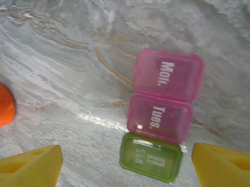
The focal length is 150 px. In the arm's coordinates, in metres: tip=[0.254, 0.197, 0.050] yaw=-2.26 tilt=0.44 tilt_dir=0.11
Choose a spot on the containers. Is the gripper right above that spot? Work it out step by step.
Containers: at (160, 117)
Going straight down, the gripper lands at: (133, 141)
Error right in the picture ≈ 0.017 m
Error up in the picture ≈ 0.018 m
Picture right, in the arm's axes = (cos(yaw), sin(yaw)) = (cos(-2.26), sin(-2.26)) = (-0.636, -0.772)
Picture up, in the arm's axes = (-sin(yaw), cos(yaw)) = (0.772, -0.636)
Move = error right * picture right + error up * picture up = 0.017 * (-0.636, -0.772) + 0.018 * (0.772, -0.636) = (0.003, -0.025) m
New position = tip + move = (0.254, 0.197) + (0.003, -0.025) = (0.257, 0.172) m
Length of the move = sqrt(0.003^2 + (-0.025)^2) = 0.025 m
Lined up (within 0.02 m)? 0.025 >= 0.02, so no
